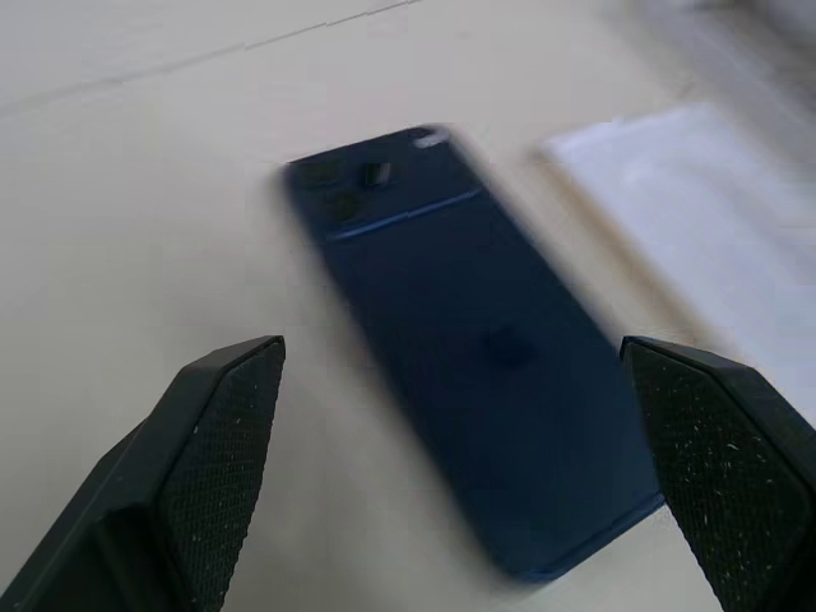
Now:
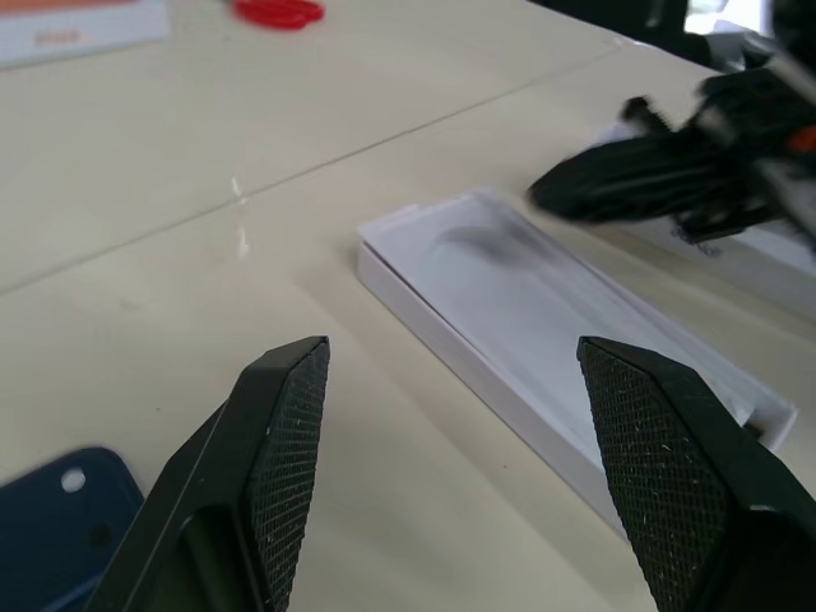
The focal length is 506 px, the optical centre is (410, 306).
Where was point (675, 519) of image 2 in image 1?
on the gripper
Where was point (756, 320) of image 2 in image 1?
out of view
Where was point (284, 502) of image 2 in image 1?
on the gripper
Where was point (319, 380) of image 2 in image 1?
on the gripper
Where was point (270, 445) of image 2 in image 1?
on the gripper
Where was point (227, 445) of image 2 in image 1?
on the gripper
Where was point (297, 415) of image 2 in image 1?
on the gripper
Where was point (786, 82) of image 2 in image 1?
out of view
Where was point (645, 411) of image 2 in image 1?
on the gripper
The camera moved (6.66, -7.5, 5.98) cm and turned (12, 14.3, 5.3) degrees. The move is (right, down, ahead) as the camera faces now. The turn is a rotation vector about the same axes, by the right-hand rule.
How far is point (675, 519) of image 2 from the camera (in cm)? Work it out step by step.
In image 1: it moves with the camera, so can't triangulate
Depth by eye ≈ 6.7 cm
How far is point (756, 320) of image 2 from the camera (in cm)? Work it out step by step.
In image 1: out of view, so can't triangulate
Depth by eye ≈ 26.8 cm
